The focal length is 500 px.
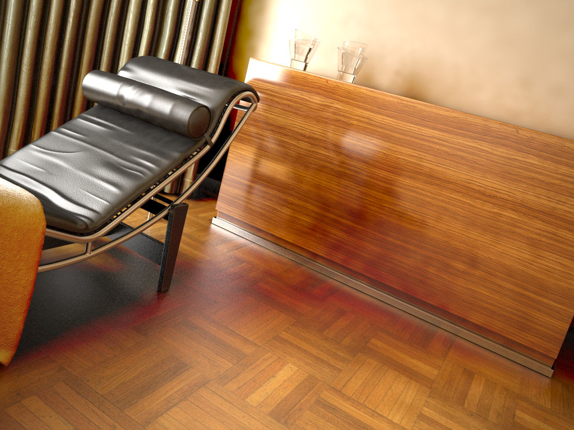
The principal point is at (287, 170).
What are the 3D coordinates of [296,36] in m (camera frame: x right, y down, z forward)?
(0.05, -0.67, 2.46)

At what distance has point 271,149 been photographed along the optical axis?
2.44 metres

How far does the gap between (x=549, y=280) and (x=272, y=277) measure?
1105 mm

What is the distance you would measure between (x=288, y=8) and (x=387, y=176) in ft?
4.08

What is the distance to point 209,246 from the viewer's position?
2.35 meters

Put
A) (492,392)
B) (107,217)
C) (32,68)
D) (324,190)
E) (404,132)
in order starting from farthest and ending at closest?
(32,68) > (324,190) > (404,132) > (492,392) > (107,217)

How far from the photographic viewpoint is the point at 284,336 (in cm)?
173

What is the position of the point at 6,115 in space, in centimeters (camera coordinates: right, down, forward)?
(-148, -29, 260)

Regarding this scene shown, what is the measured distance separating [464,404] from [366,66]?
5.51ft

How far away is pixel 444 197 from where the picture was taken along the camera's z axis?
80.9 inches

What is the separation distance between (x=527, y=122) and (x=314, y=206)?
3.47ft

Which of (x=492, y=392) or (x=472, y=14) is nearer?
(x=492, y=392)

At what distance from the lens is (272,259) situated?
2.38 metres

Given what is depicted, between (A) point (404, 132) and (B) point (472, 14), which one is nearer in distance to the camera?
(A) point (404, 132)

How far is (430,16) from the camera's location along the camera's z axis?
8.09ft

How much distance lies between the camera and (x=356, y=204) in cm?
224

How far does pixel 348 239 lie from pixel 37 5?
1.95 m

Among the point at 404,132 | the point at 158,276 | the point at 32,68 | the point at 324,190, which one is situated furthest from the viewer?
the point at 32,68

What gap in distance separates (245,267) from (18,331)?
1083 millimetres

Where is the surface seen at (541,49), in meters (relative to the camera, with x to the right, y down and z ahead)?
(1.15, -0.55, 2.24)

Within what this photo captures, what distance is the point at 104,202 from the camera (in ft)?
5.07

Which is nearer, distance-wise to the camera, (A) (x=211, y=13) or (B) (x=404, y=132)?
(B) (x=404, y=132)

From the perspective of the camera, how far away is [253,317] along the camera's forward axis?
1810 millimetres
